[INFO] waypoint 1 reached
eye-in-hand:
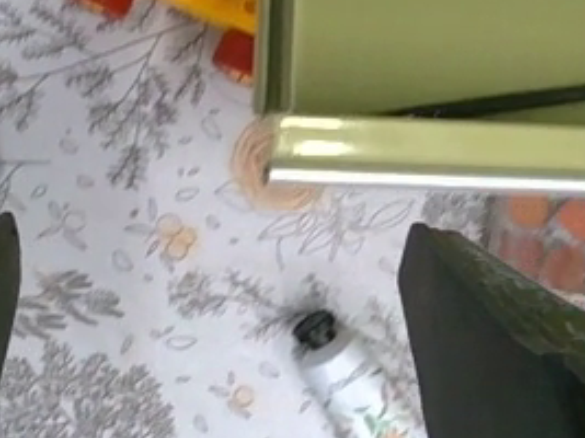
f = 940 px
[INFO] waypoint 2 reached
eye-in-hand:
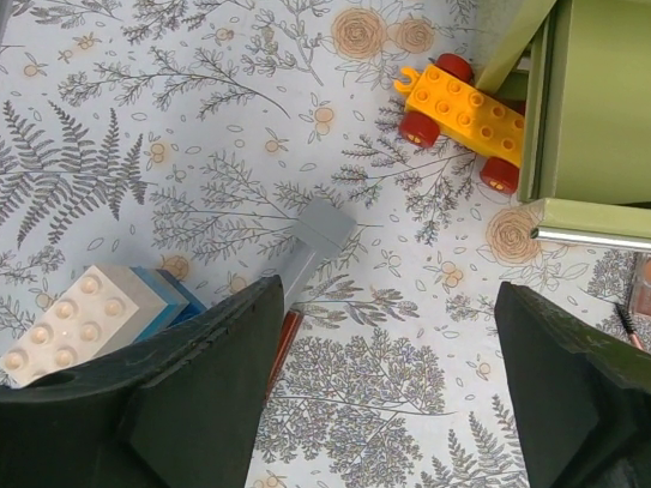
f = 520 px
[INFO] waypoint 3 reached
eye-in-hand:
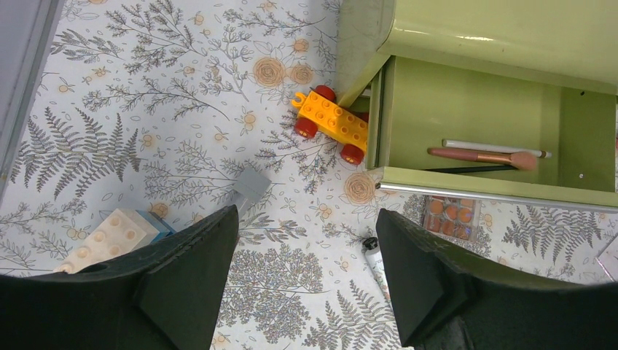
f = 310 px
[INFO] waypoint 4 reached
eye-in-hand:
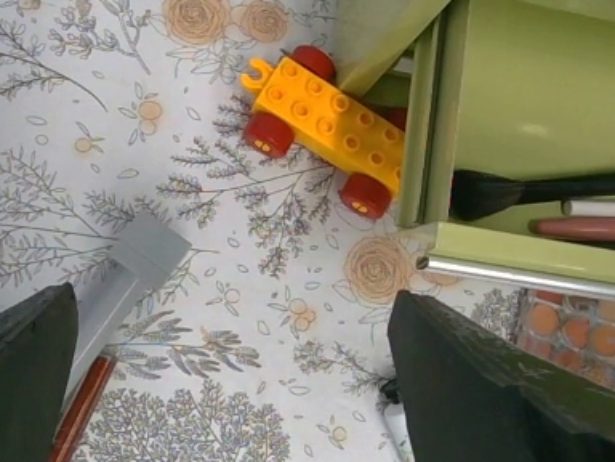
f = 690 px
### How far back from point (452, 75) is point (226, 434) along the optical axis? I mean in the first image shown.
I'd say 0.060 meters.

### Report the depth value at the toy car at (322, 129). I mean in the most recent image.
Depth: 0.373 meters.

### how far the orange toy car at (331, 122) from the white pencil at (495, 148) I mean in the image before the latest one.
Straight line: 0.176 meters.

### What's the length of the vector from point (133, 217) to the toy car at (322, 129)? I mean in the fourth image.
The distance is about 0.113 meters.

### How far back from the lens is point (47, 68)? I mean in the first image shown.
It's roughly 0.363 meters from the lens.

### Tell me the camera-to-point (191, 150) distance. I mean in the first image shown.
Point (191, 150) sits about 0.372 meters away.

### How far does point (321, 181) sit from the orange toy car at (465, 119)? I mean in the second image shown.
0.106 meters

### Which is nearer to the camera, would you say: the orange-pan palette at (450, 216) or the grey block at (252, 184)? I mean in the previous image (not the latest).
Closer: the grey block

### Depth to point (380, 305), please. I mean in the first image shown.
Point (380, 305) sits about 0.384 meters away.

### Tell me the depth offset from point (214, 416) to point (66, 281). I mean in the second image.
Around 0.269 meters deeper.

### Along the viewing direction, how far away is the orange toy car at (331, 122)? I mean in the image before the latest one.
I'd say 0.360 meters.

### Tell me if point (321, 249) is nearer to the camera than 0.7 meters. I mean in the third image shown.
yes

